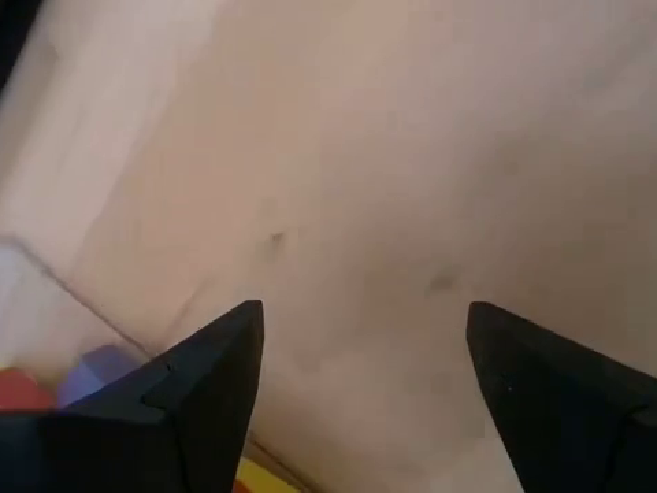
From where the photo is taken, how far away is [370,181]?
0.399 ft

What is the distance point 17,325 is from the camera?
184 mm

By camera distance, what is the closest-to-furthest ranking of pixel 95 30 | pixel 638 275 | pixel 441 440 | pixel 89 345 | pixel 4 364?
pixel 638 275, pixel 441 440, pixel 95 30, pixel 89 345, pixel 4 364

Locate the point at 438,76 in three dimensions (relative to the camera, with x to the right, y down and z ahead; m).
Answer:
(0.028, -0.043, 0.111)

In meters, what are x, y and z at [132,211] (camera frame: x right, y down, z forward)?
(-0.068, -0.012, 0.153)

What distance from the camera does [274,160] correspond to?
0.13 m

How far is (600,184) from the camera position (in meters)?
0.10

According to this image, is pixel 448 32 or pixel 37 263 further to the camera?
pixel 37 263

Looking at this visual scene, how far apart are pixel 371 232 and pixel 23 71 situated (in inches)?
5.66

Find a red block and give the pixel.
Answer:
(8,390)

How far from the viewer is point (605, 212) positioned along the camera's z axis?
103mm

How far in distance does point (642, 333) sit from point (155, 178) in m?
0.14

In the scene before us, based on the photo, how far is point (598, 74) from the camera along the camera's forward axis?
3.91 inches

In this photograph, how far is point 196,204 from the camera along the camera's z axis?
0.470ft

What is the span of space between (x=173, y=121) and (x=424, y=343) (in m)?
0.10

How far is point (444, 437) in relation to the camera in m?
0.12

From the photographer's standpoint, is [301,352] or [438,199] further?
[301,352]

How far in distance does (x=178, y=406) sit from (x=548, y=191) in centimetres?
9.3
